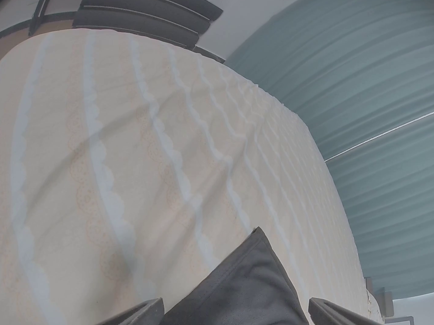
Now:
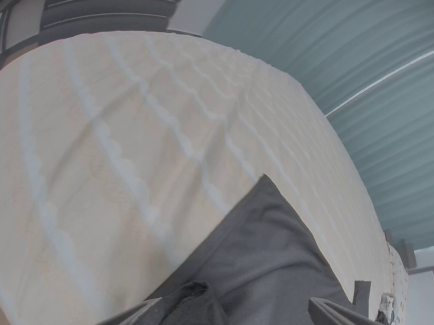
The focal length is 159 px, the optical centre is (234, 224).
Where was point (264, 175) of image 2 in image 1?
[259, 228]
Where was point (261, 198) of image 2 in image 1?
[251, 254]
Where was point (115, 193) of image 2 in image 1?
[98, 234]
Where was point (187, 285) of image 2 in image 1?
out of view
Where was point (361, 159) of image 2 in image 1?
[353, 207]
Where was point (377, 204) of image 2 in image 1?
[362, 251]
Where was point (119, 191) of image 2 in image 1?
[102, 232]
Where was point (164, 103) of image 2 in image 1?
[171, 133]
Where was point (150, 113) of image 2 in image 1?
[153, 143]
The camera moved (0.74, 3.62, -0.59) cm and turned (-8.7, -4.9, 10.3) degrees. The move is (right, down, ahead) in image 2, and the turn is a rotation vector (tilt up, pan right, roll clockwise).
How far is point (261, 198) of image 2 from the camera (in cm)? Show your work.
Match in image 1: (251, 254)
Lens distortion: small
Corrected for the turn = (251, 254) rotated by (8.7, 4.9, -10.3) degrees = (267, 225)
Disparity in y = 225 − 198 = 27 px
Pixels from centre = 225 − 224 = 1 px
Depth = (focal length × move down − pixels from centre × move ahead) ÷ disparity = (159 × 3.62 − 1 × (-0.59)) ÷ 27 = (575.58 − (-0.59)) ÷ 27 = 576.17 ÷ 27 = 21.3 cm
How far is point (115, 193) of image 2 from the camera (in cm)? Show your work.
Match in image 1: (98, 234)
Lens distortion: too large to triangulate
Depth ≈ 11.4 cm
